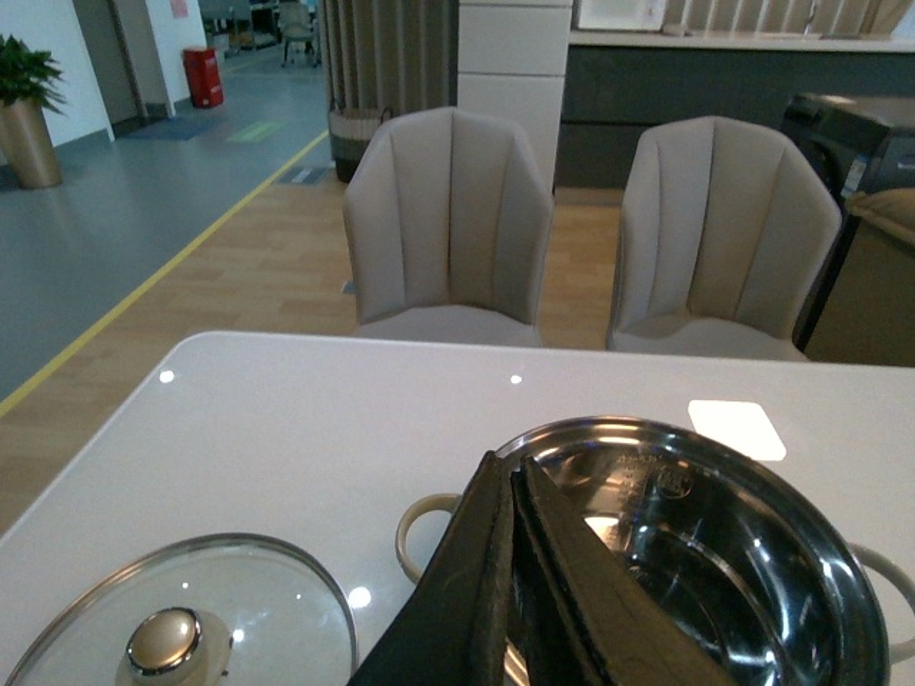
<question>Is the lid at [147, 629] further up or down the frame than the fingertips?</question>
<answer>Down.</answer>
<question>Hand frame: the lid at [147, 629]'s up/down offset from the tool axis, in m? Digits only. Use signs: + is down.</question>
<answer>0.266</answer>
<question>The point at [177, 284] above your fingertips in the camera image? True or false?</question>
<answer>True.</answer>
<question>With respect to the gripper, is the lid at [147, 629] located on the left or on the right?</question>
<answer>left</answer>
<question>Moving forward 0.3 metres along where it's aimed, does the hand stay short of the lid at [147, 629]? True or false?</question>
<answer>False.</answer>
